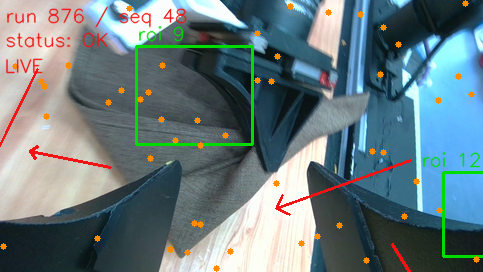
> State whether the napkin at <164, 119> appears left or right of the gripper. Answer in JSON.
{"answer": "left"}
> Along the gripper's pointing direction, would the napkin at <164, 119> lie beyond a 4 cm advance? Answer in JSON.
{"answer": true}
